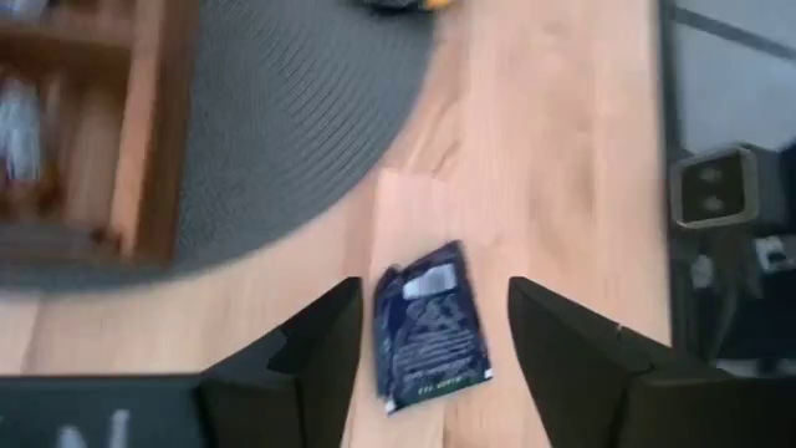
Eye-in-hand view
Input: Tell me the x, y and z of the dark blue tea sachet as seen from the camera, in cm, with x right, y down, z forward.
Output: (1.5, 6.3, 19.8)
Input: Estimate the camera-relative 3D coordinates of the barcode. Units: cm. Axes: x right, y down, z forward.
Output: (1.7, 2.7, 20.3)
